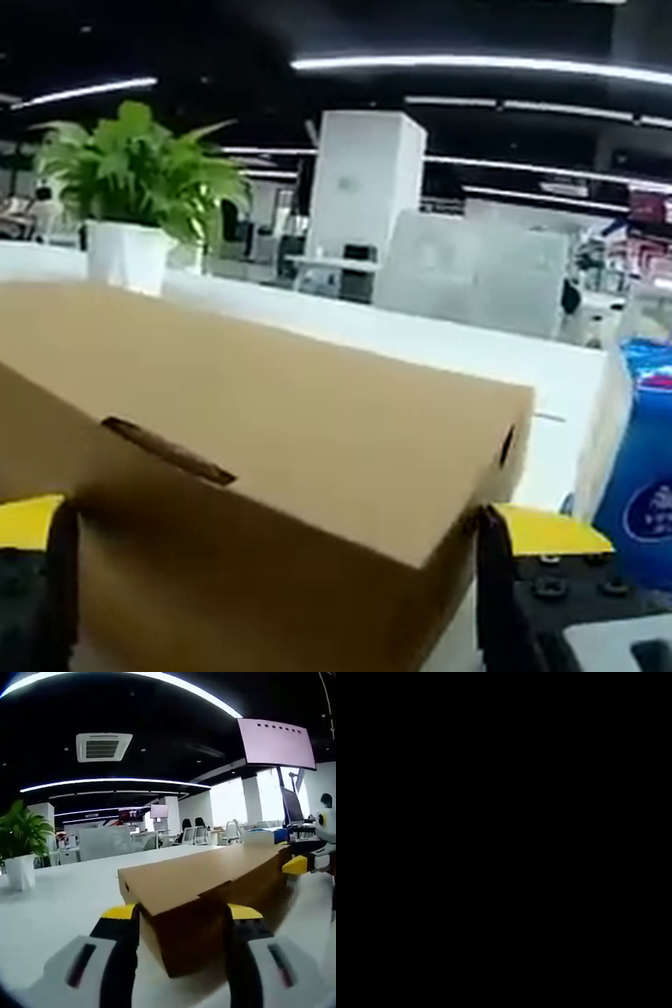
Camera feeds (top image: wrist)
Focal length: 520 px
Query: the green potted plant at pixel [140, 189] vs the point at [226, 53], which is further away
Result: The point at [226, 53] sits farther back.
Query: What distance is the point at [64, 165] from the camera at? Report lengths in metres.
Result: Close to 0.764 m.
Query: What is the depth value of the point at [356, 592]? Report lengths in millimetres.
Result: It's about 86 mm away.
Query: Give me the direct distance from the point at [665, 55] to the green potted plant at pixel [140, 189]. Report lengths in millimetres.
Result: My estimate is 3995 mm.
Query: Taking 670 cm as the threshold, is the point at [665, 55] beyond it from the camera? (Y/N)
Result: N
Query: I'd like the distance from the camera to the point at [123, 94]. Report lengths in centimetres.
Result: It's 478.4 cm away.
